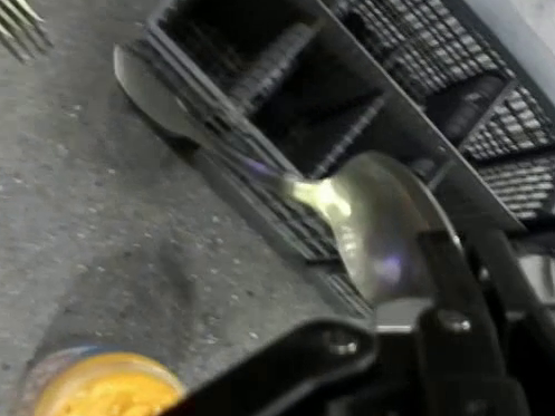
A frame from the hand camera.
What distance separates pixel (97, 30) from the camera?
0.489 m
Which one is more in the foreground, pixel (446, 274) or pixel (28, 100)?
pixel (446, 274)
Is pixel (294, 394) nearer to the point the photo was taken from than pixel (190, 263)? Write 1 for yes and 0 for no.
1
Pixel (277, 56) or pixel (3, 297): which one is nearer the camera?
pixel (277, 56)
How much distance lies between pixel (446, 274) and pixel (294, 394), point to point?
0.048 m
